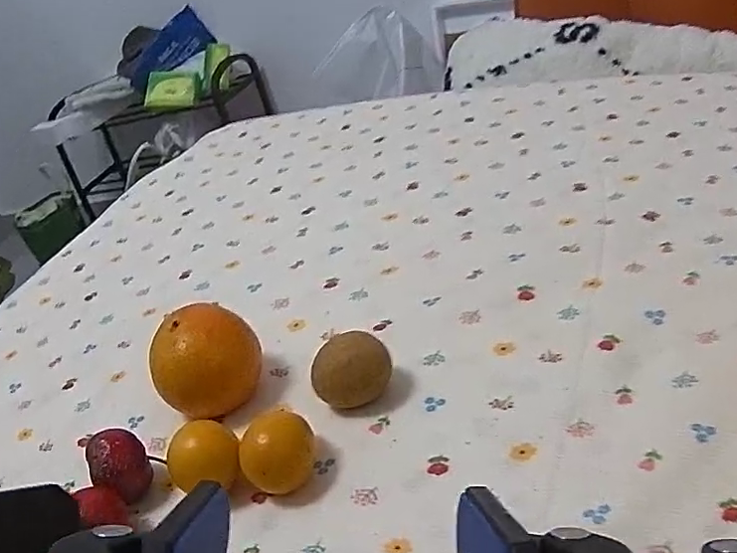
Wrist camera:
### Relative position in the image: is the large orange near column 206, row 358 right or left of the brown round fruit near column 349, row 376?
left

### Is the brown round fruit near column 349, row 376 less than 60 mm wide?
yep

